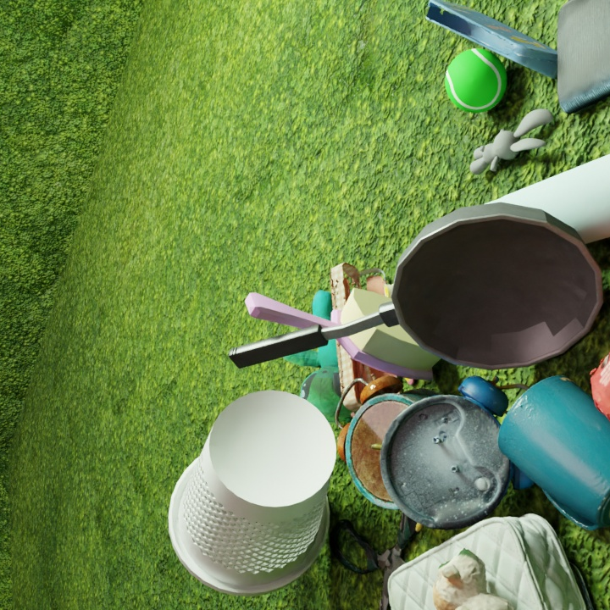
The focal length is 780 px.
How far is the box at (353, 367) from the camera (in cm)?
91.7
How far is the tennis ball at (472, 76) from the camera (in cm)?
82.0
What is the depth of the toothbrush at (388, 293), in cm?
90.9
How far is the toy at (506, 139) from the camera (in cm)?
79.0
